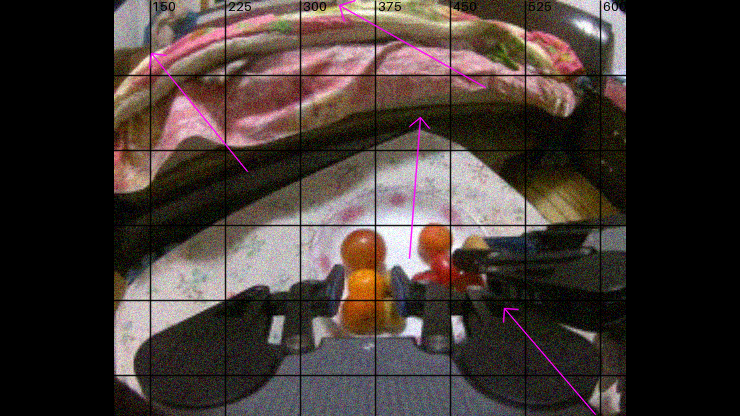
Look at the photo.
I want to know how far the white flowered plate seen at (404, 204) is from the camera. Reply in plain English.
The white flowered plate seen at (404, 204) sits about 27.0 cm away.
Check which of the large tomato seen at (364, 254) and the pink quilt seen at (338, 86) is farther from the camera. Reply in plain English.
The pink quilt.
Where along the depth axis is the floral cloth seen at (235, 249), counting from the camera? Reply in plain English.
I'd estimate 23.8 cm.
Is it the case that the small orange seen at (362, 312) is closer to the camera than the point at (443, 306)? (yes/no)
no
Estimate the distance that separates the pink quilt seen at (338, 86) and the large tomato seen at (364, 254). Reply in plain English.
They're about 18.9 cm apart.
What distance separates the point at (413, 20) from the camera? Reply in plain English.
30.6 cm, roughly.
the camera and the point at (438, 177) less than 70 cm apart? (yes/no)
yes
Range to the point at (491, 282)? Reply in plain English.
About 11.4 cm from the camera.
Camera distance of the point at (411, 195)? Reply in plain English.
Maybe 26.8 cm.
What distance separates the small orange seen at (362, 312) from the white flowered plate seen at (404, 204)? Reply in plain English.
Estimated: 14.3 cm.
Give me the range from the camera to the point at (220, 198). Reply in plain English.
I'd estimate 25.5 cm.
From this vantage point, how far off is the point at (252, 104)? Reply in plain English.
21.9 cm.
